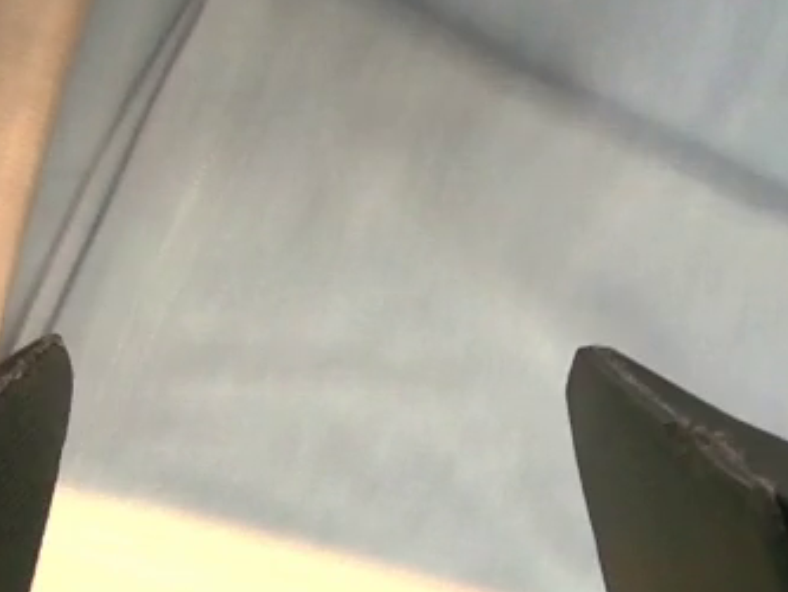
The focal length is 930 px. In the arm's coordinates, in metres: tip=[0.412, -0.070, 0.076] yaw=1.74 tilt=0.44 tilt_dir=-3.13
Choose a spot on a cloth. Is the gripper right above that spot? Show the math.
Cloth: at (583, 219)
Going straight down, the gripper lands at: (307, 204)
Offset right in the image ≈ 0.063 m
Offset up in the image ≈ -0.005 m
Image right, in the arm's axes = (cos(yaw), sin(yaw)) = (cos(1.74), sin(1.74)) = (-0.168, 0.986)
Image up, in the arm's axes = (-sin(yaw), cos(yaw)) = (-0.986, -0.168)
Move = offset right × image right + offset up × image up = 0.063 × (-0.168, 0.986) + (-0.005) × (-0.986, -0.168) = (-0.006, 0.063) m
Goal = tip + move = (0.412, -0.070) + (-0.006, 0.063) = (0.406, -0.007) m
Distance to move = √((-0.006)² + 0.063²) = 0.063 m
Lined up (within 0.02 m)? 0.063 ≥ 0.02, so no
